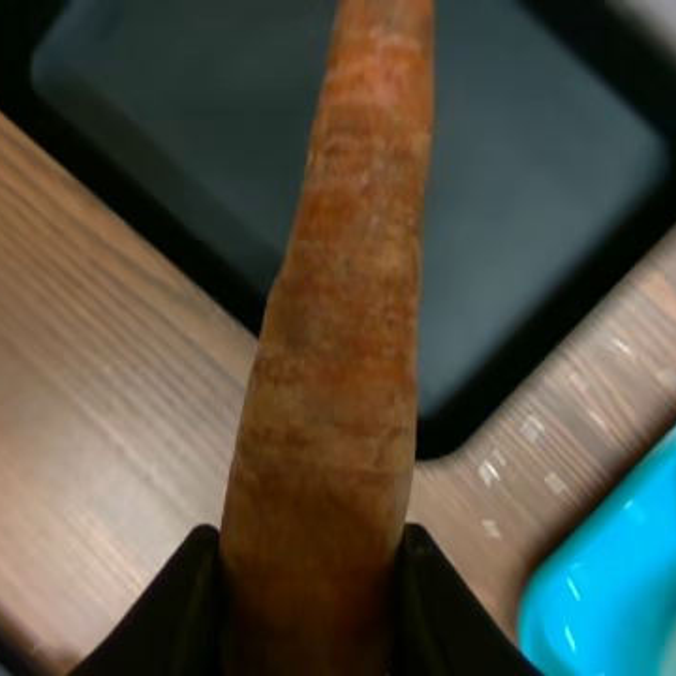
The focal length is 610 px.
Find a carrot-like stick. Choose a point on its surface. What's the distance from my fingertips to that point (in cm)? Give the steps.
Where the fingertips would meet: pixel (299, 556), depth ≈ 9.5 cm
Carrot-like stick: pixel (327, 434), depth ≈ 7.9 cm
Forward = object depth - fingertip depth = 7.9 - 9.5 = -1.6 cm
Right of the fingertips ≈ 0.4 cm
Down from the fingertips ≈ -2.2 cm
Total distance = √(forward² + right² + down²) = √((-1.6)² + 0.4² + (-2.2)²) = 2.7 cm
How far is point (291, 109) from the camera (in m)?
0.272
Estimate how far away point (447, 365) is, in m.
0.284
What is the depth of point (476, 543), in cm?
29.6
